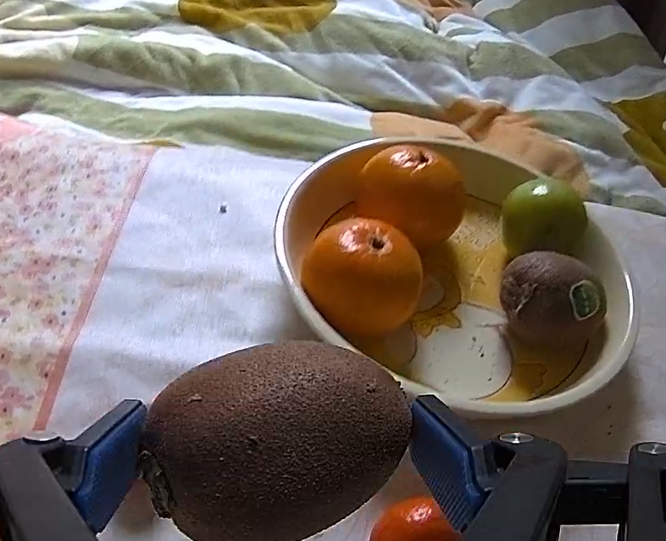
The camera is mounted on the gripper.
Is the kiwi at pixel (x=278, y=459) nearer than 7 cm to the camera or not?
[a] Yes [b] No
b
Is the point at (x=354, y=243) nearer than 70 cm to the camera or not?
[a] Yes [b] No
a
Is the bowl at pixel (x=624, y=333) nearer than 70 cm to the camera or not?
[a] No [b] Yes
b
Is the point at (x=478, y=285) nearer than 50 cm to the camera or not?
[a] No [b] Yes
b
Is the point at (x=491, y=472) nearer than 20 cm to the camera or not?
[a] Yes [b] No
a
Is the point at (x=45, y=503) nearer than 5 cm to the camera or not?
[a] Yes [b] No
b
